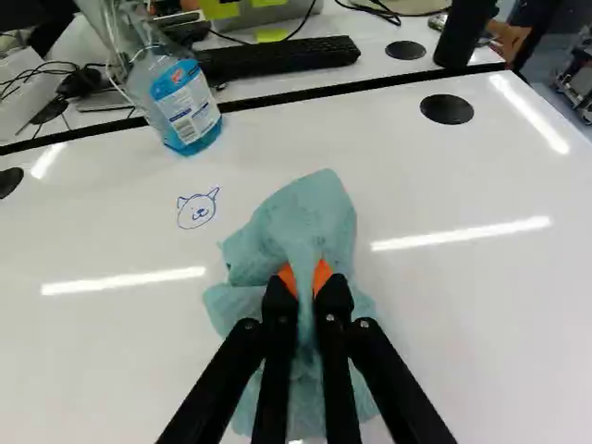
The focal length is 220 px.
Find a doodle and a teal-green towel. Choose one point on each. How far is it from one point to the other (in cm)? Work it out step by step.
Doodle: at (198, 208), depth ~ 32.1 cm
Teal-green towel: at (305, 224), depth ~ 15.1 cm
Offset across the image ~ 15.7 cm
Depth offset = 32.1 - 15.1 = 17.0 cm
Straight-line distance = sqrt(offset across the image**2 + depth offset**2) = sqrt(15.7**2 + 17.0**2) = 23.1 cm
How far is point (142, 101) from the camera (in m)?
0.30
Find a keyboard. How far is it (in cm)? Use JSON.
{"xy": [302, 55], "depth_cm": 45.9}
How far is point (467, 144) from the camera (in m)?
0.34
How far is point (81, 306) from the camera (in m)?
0.26
